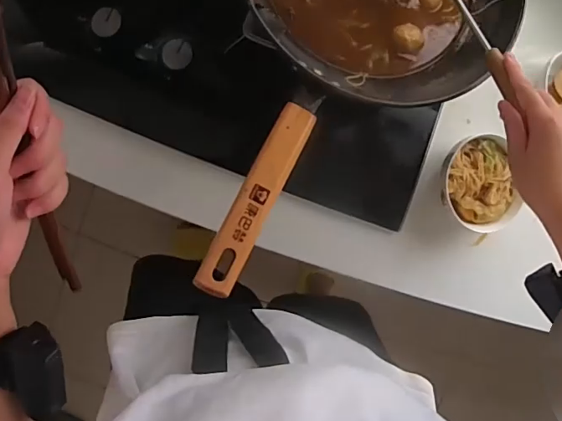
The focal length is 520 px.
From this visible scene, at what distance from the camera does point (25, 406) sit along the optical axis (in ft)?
0.999

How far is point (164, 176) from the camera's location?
0.591 m

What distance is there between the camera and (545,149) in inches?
15.24

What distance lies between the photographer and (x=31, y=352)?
0.283m

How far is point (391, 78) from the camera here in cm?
52.4

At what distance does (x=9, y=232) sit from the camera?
0.926 feet

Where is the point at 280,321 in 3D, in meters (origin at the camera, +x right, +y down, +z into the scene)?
(-0.002, 0.111, 0.508)

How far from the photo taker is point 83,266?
1.286 metres

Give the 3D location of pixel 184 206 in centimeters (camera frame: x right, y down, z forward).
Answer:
(-11.2, -0.3, 59.5)

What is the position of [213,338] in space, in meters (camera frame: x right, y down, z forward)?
(-0.066, 0.124, 0.486)

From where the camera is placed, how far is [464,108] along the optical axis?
66.2 cm

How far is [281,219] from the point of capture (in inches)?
24.11
